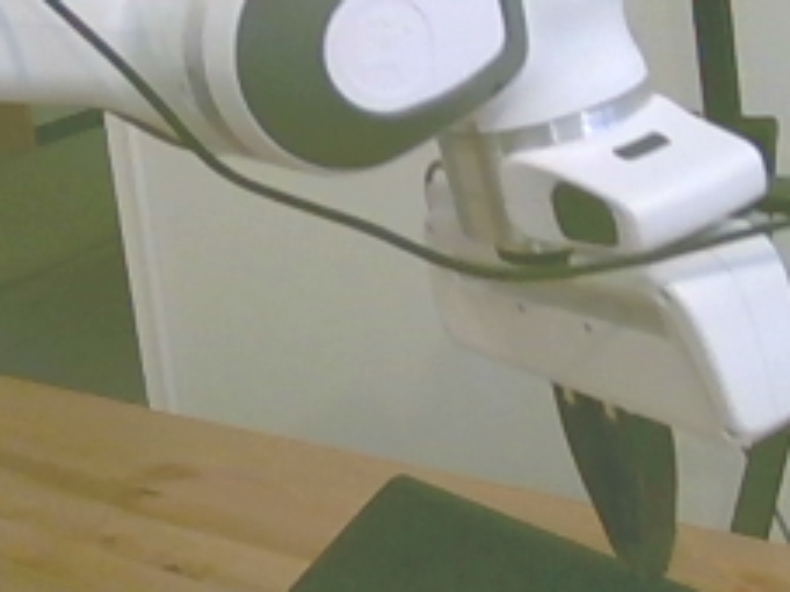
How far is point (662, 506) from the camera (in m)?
0.590
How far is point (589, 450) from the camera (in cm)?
60.0
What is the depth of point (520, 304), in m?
0.594
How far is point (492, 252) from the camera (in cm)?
59.9
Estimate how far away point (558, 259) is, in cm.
54.3
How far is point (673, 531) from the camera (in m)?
0.597
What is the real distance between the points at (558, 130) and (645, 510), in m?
0.181
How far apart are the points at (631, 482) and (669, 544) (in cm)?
4.3
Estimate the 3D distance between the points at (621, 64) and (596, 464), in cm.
18.4
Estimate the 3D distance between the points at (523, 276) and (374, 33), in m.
0.171
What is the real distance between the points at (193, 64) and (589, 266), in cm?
16.7
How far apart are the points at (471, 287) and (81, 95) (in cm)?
20.1
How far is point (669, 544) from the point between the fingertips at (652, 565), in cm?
1.6
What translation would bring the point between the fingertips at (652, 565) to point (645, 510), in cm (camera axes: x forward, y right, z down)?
-2.4, -1.1, -3.0
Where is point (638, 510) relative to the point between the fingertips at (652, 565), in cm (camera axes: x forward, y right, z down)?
-2.6, -1.4, -3.0
